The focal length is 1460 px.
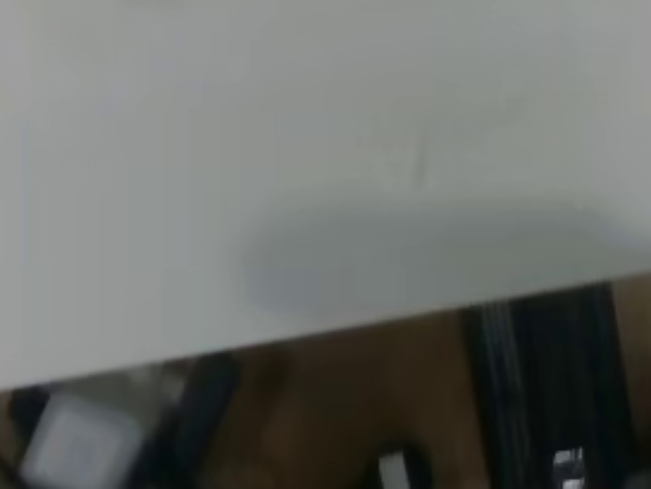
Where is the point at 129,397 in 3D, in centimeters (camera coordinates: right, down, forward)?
(-16.5, 13.0, 126.1)

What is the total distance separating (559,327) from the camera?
3.852 ft

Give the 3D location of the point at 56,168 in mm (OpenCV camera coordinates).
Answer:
(-71, -20, 396)

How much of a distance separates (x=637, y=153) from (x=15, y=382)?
17.7 centimetres

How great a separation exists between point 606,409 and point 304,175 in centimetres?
83.6

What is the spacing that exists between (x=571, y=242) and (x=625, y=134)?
0.104 feet

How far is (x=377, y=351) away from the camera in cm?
124.4

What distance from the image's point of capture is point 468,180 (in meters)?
0.383

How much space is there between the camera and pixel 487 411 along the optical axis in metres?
1.189

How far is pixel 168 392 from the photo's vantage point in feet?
4.145

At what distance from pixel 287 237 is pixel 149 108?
5.0cm

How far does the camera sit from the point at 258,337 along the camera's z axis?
39.0 cm

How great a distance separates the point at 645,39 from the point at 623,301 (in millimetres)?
828

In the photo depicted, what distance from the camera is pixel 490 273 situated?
38.3cm

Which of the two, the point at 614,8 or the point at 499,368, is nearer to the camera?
the point at 614,8

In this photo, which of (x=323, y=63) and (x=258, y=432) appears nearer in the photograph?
(x=323, y=63)

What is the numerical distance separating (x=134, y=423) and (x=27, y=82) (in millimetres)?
841

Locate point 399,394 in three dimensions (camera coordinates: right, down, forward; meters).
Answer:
(0.063, 0.129, 1.243)

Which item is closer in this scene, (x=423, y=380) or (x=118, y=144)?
(x=118, y=144)

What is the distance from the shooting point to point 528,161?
1.249ft

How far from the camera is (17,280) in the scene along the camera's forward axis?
1.309ft
